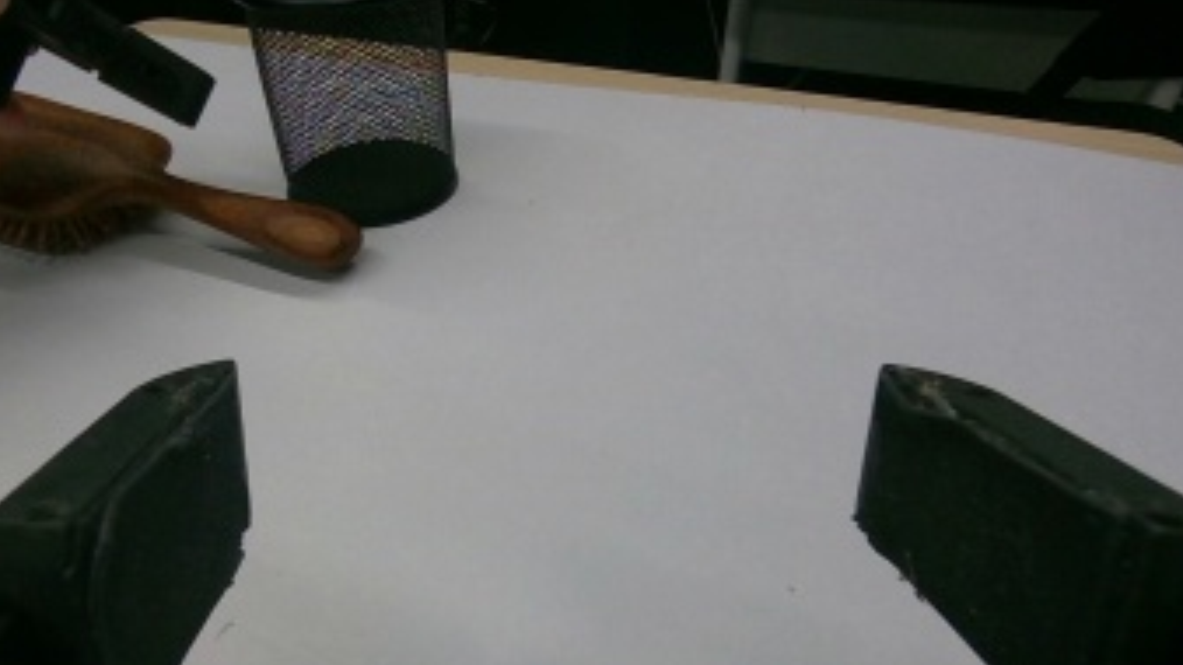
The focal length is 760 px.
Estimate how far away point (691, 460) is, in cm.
22.5
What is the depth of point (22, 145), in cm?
32.5
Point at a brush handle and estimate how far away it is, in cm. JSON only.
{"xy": [299, 229], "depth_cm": 29.9}
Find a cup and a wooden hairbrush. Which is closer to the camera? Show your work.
Cup: pixel (344, 8), depth: about 28.3 cm
Wooden hairbrush: pixel (47, 180), depth: about 32.2 cm
Depths: 28.3 < 32.2
Answer: cup
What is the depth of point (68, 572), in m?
0.060
